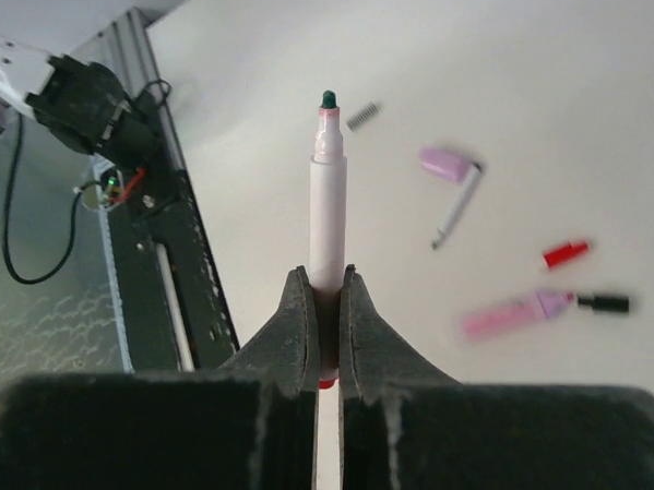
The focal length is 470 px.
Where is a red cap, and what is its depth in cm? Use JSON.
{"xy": [558, 255], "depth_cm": 36.8}
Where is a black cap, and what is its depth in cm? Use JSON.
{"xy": [613, 303], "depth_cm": 33.9}
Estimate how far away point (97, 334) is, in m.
0.523
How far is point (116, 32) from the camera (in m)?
0.753
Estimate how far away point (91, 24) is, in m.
0.757
